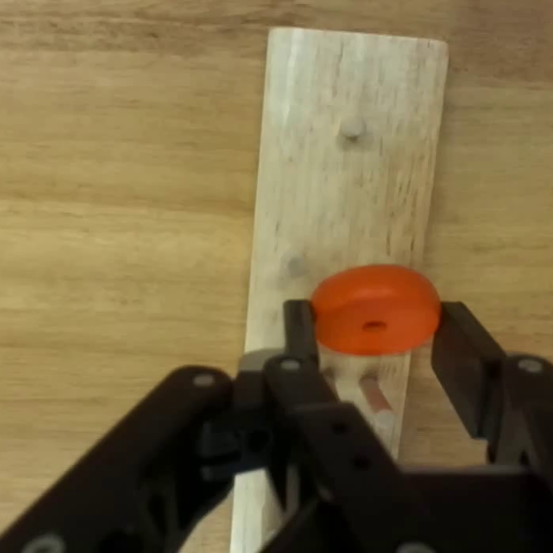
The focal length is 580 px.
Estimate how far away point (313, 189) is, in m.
0.18
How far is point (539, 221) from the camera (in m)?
0.19
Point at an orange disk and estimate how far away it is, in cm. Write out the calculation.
Pixel: (376, 303)
Edges: (314, 310), (439, 310)
Apparent span = 439 - 314 = 125 px
True span ≈ 3.4 cm
Depth = focal length * true span / apparent span = 580 * 3.4 / 125 = 15.8 cm
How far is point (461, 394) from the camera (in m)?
0.15
